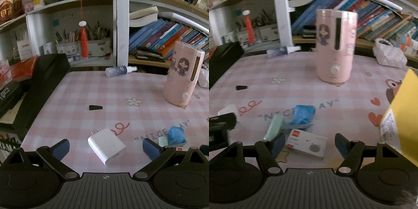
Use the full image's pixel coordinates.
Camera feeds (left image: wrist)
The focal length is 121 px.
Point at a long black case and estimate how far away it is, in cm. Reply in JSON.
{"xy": [42, 90], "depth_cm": 30.7}
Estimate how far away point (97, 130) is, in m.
0.242
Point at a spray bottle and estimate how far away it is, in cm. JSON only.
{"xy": [119, 71], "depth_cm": 39.8}
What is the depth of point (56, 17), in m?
0.518
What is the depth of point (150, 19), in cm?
33.0
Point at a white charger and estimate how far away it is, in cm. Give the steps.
Location: (107, 149)
Edge pixels: (95, 154), (115, 135)
Span in pixels = √((115 - 95)² + (154 - 135)²) = 28 px
True span ≈ 4.6 cm
Depth = focal length · true span / span in pixels = 121 · 4.6 / 28 = 19.9 cm
